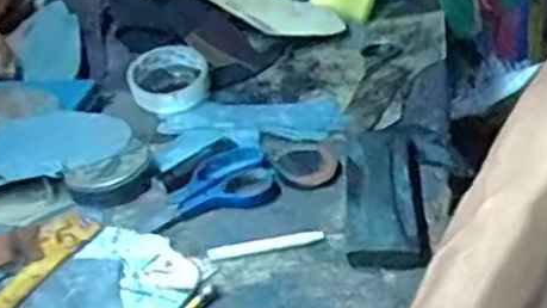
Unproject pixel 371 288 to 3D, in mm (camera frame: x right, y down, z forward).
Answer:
(67, 91, 537)

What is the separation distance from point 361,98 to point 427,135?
0.115 m

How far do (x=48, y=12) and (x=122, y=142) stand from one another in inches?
11.20

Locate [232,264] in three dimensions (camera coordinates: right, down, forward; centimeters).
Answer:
(-3.0, 8.1, 57.3)

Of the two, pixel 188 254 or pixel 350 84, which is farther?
pixel 350 84

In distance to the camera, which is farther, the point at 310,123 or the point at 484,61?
the point at 484,61

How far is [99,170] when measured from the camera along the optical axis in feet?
2.190

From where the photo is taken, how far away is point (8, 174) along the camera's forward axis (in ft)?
2.269

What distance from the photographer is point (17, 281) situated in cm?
58.4

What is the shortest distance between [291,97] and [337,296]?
32.3 cm

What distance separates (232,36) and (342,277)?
45.9cm

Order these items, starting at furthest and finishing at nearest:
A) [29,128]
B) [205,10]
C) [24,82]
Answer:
1. [205,10]
2. [24,82]
3. [29,128]

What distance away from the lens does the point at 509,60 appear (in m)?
1.025

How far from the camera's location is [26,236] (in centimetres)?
62.7

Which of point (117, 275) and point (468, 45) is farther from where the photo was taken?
point (468, 45)

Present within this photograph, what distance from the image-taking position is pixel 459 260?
333mm

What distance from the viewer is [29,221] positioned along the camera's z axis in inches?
25.96

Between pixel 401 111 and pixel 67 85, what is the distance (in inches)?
14.16

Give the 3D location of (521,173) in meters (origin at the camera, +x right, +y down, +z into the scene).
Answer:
(0.107, 0.008, 0.341)

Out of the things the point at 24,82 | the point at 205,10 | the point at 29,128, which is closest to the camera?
the point at 29,128

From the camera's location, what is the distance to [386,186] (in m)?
0.608

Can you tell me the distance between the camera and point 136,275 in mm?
573

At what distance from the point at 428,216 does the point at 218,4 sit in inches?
17.46
